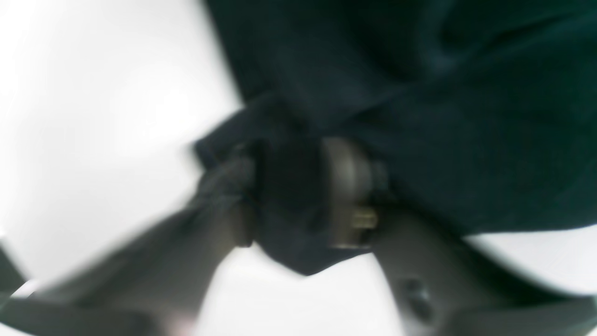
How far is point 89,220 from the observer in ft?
0.731

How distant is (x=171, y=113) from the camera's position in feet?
0.502

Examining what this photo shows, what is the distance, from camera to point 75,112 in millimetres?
174

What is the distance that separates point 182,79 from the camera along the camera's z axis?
0.142 m

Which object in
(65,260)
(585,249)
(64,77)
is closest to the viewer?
(585,249)

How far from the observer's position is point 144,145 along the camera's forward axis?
6.67 inches

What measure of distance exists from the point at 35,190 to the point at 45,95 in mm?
105

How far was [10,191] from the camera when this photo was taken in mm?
232

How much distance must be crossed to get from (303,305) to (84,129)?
0.203 metres

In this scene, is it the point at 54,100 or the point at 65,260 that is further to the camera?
the point at 65,260

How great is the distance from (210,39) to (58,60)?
11.5 cm

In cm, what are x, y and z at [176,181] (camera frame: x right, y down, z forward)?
(-8.7, 0.7, 17.4)

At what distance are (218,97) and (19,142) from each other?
7.69 inches

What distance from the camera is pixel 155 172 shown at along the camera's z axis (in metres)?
0.177

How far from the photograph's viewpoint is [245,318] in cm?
21.5

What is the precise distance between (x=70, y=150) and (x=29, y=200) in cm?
9.9

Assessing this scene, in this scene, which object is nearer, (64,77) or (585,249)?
(585,249)

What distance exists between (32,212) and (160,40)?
0.237 meters

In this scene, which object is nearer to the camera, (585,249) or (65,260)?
(585,249)

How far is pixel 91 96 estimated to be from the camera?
6.46 inches

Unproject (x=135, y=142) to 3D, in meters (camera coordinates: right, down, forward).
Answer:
(-0.114, -0.019, 0.170)

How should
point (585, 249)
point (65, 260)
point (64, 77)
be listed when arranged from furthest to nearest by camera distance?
point (65, 260) > point (64, 77) > point (585, 249)

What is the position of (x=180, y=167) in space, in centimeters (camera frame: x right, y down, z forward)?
(-8.1, -0.2, 16.8)
